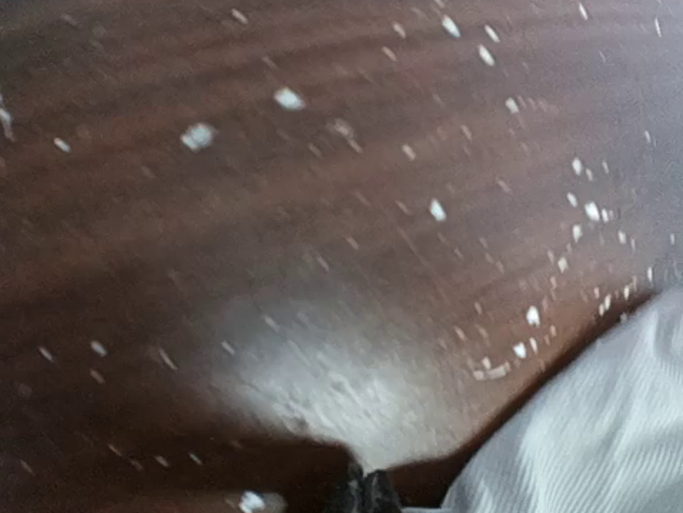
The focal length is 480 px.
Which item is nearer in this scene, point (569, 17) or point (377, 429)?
point (377, 429)

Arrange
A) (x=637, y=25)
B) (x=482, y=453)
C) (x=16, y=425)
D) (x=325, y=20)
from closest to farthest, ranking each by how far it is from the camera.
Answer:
(x=16, y=425) → (x=325, y=20) → (x=482, y=453) → (x=637, y=25)

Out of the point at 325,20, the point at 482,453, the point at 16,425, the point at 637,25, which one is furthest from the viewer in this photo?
the point at 637,25

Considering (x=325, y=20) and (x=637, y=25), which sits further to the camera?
(x=637, y=25)

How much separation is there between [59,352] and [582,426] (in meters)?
0.12

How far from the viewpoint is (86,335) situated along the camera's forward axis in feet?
0.24

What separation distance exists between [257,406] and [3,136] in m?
0.07

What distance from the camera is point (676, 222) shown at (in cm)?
16.1

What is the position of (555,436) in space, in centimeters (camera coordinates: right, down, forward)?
(5.6, 4.8, 11.3)

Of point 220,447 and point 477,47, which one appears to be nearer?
point 220,447

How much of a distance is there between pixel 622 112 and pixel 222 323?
142mm

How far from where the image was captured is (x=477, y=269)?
0.359 feet

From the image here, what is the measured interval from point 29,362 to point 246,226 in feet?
0.15

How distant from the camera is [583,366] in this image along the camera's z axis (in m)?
0.13

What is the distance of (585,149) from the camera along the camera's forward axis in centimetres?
12.8

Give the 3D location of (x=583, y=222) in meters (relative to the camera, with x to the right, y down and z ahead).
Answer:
(0.071, -0.010, 0.129)

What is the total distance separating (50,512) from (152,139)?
7.0cm

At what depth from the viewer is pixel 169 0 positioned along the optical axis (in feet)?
0.24

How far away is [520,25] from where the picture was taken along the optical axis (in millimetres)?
115

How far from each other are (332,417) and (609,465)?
0.08m

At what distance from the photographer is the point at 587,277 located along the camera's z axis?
0.13 metres

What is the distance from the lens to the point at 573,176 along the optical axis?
0.13 m

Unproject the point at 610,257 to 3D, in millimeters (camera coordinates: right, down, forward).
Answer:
(85, 1, 136)
